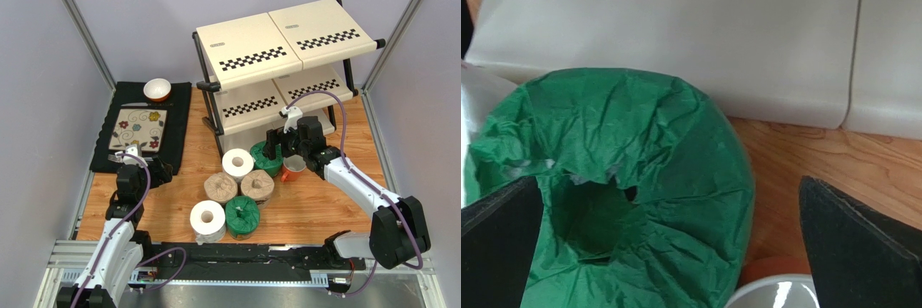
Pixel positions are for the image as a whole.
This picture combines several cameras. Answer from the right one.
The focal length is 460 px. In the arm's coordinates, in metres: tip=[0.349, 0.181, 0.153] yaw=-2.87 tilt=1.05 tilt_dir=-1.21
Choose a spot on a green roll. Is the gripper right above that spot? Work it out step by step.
Green roll: pixel (680, 146)
Where the gripper would land: (675, 189)
Gap right in the image ≈ 0.002 m
Gap up in the image ≈ 0.016 m
Image right, in the arm's axes = (cos(yaw), sin(yaw)) = (cos(-2.87), sin(-2.87)) = (-0.963, -0.268)
Image up, in the arm's axes = (-sin(yaw), cos(yaw)) = (0.268, -0.963)
Move = gap right × image right + gap up × image up = 0.002 × (-0.963, -0.268) + 0.016 × (0.268, -0.963) = (0.002, -0.016) m
New position = tip + move = (0.349, 0.181) + (0.002, -0.016) = (0.351, 0.165) m
Length of the move = √(0.002² + (-0.016)²) = 0.016 m
Lined up (within 0.02 m)? 0.016 < 0.02, so yes
